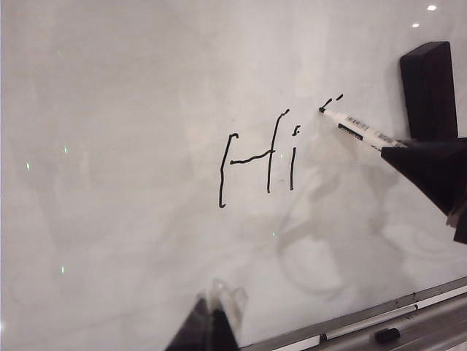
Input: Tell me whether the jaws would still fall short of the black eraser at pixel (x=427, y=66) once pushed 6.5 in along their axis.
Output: Yep.
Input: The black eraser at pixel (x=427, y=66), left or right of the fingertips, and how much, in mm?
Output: My estimate is 209 mm right.
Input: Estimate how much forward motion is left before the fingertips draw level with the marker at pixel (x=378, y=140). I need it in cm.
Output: That'd be 22.3 cm.
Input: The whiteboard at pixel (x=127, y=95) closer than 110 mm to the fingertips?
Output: Nope.
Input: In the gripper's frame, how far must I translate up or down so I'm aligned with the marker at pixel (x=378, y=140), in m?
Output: You'd move 0.042 m down.
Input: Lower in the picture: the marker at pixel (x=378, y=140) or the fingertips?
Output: The fingertips are lower in the picture.
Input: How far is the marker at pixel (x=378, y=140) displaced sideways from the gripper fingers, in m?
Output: About 0.136 m right.
